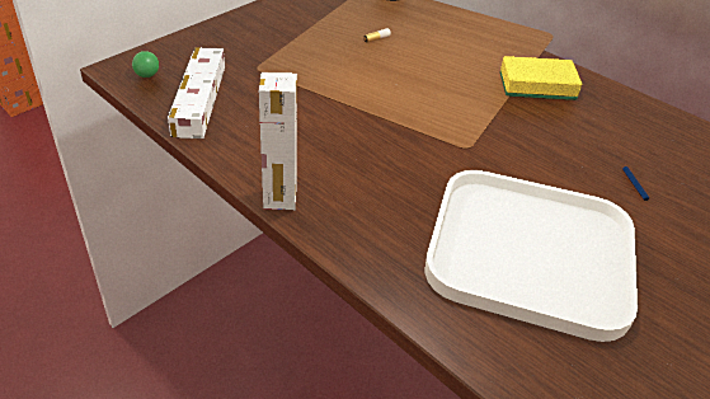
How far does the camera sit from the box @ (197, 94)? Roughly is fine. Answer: 950 millimeters.
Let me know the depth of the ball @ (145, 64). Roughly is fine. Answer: 1011 millimeters.
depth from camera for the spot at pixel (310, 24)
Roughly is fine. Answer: 1200 millimeters.
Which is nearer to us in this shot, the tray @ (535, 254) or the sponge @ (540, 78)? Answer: The tray.
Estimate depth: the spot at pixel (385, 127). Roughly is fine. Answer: 979 millimeters.
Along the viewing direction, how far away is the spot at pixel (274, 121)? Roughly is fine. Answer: 739 millimeters.
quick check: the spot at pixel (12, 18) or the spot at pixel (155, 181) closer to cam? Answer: The spot at pixel (155, 181).
